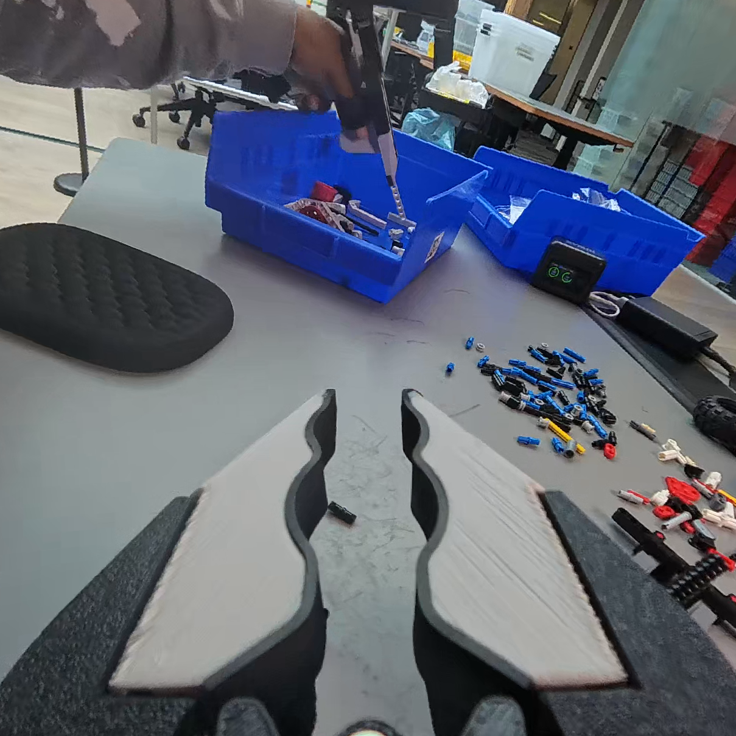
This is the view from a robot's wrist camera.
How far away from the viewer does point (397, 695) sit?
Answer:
approximately 18.1 centimetres
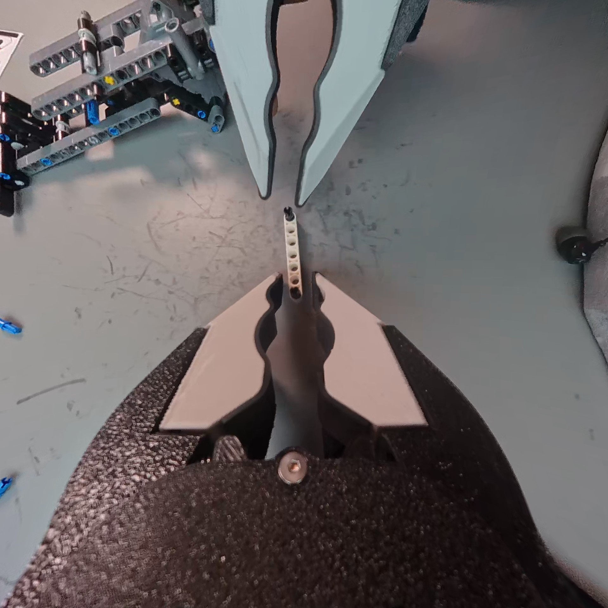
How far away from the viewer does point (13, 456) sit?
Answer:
approximately 15.0 centimetres
